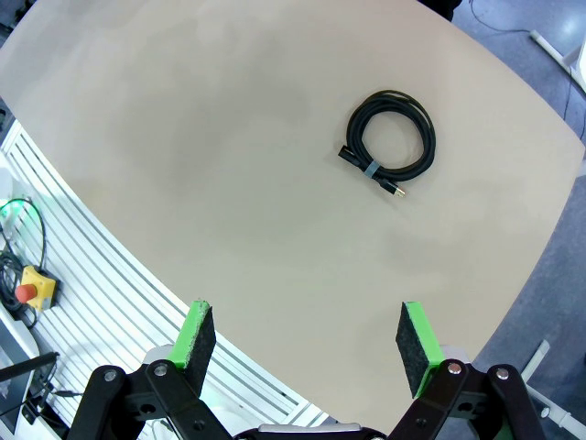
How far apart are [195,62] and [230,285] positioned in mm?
337

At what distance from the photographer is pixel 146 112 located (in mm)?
456

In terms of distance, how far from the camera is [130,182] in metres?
0.450

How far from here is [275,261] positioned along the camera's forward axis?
0.429 m

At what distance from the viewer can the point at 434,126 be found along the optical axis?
424mm

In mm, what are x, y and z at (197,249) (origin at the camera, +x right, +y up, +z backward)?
(-131, -31, -437)

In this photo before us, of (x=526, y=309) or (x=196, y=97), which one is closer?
(x=196, y=97)

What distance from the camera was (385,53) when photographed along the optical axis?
435 millimetres

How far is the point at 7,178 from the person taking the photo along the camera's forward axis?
620mm

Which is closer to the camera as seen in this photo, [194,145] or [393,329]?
[393,329]

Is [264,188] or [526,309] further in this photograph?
[526,309]

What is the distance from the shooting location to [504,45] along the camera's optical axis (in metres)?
1.275

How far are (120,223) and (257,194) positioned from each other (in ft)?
0.700

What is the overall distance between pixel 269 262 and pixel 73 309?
50.2 centimetres

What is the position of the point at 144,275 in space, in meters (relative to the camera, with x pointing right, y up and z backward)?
(-0.287, -0.093, -0.589)

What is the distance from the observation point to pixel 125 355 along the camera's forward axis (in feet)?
1.921

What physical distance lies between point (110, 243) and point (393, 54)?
0.614 metres

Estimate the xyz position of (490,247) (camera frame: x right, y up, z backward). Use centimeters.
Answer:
(27.3, -2.8, -40.9)

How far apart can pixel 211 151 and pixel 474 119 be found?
0.383 m

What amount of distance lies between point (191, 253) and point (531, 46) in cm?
191.1

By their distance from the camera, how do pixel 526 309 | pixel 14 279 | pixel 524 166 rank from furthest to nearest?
pixel 526 309 > pixel 14 279 > pixel 524 166

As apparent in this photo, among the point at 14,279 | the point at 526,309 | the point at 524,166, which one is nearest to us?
the point at 524,166

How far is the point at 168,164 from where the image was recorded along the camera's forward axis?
0.447m
